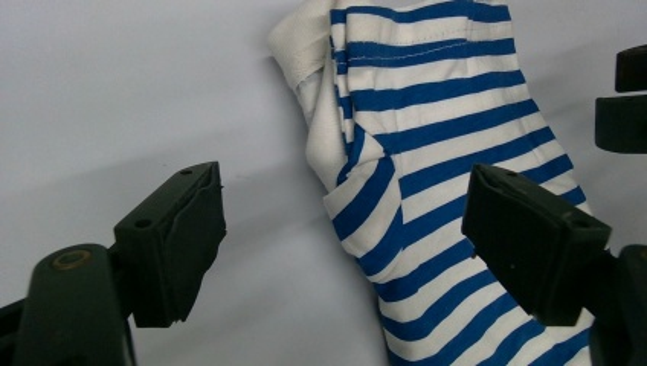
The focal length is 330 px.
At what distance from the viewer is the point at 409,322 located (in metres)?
0.132

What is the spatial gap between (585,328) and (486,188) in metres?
0.150

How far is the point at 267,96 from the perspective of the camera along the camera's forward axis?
14.9cm

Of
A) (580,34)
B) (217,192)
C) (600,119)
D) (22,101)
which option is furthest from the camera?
(580,34)

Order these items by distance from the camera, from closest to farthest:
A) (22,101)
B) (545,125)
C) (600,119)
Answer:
(22,101) < (600,119) < (545,125)

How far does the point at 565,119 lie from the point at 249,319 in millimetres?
230

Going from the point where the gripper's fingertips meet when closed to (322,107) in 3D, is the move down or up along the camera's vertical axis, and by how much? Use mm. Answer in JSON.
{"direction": "up", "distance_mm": 32}

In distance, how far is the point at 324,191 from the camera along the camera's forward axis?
152 mm

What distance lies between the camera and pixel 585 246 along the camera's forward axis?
6.7 cm

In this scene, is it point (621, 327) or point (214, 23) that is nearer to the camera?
point (621, 327)

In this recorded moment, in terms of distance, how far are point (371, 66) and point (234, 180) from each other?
7.3 centimetres

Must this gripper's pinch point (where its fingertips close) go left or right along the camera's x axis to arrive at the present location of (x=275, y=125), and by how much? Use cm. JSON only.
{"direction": "left", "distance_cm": 3.1}

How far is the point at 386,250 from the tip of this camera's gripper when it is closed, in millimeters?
33

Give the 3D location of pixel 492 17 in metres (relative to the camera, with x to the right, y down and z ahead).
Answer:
(0.092, -0.090, 0.179)

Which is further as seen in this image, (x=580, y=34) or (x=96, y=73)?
(x=580, y=34)

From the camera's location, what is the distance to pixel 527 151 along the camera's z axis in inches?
6.82

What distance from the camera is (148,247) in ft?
0.215

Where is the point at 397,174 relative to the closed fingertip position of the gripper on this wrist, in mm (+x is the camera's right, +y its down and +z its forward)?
(20, -5, 23)

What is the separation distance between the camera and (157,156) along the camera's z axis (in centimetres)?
13.0

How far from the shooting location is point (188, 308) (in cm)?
7.8

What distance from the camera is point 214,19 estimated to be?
0.146m

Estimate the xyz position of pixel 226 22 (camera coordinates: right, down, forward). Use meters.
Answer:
(-0.043, -0.072, 0.147)

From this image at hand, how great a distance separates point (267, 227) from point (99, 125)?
0.075 metres

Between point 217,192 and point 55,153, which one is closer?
point 217,192

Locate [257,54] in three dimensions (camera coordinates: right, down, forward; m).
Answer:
(-0.030, -0.059, 0.150)

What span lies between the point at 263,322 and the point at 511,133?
5.93 inches

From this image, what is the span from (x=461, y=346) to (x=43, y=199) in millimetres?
175
